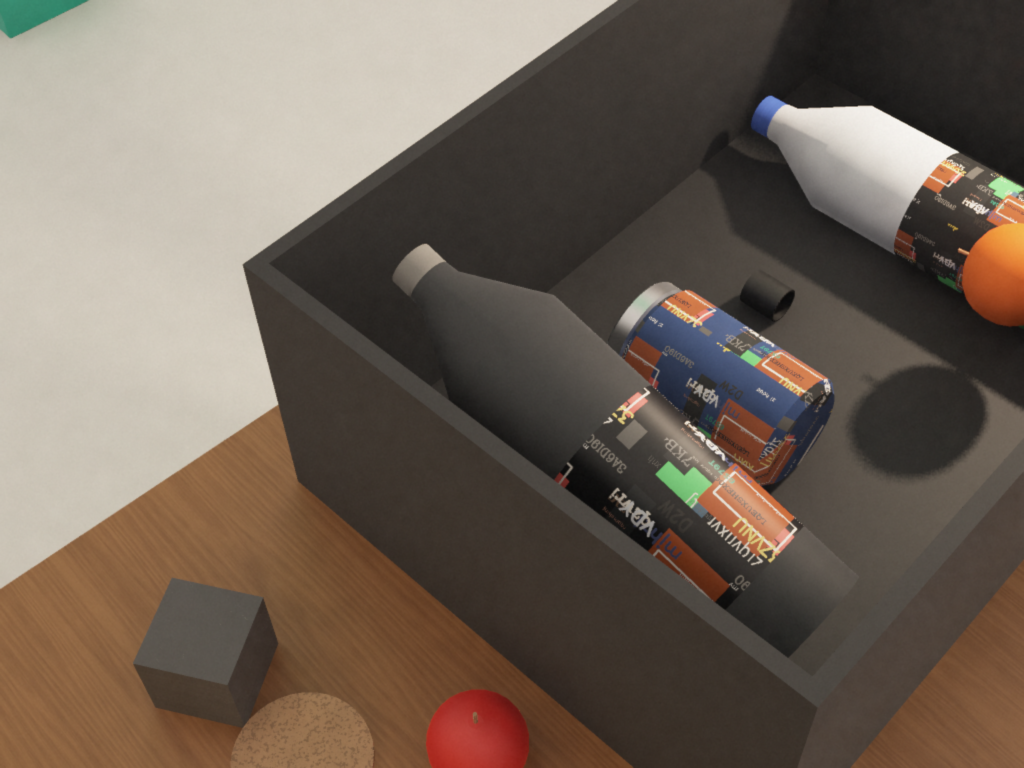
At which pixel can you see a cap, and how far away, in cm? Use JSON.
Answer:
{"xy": [767, 295], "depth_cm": 102.9}

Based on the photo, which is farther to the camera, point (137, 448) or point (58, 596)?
point (137, 448)

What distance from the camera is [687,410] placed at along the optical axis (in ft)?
3.046

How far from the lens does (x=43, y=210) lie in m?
2.382

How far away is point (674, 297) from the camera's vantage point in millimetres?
952

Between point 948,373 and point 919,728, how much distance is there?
280 millimetres

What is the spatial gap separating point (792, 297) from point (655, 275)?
10.6 centimetres

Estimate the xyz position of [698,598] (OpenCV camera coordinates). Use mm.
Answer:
(88, 101, 657)

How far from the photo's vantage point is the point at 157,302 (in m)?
2.245

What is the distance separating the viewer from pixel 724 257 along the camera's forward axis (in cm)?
108.7

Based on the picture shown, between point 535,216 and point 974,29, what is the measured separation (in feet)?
1.248

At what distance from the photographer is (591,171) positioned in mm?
1019

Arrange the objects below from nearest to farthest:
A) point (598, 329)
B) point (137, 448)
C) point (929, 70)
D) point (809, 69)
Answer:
point (598, 329)
point (929, 70)
point (809, 69)
point (137, 448)

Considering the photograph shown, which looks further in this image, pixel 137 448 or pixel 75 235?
pixel 75 235

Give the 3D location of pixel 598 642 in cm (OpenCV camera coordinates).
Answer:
(4.7, 14.0, 75.8)

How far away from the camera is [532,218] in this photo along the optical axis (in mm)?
992

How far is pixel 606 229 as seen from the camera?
1086 mm

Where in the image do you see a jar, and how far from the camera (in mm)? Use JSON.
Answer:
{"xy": [725, 379], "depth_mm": 912}

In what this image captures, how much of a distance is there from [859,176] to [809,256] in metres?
0.077
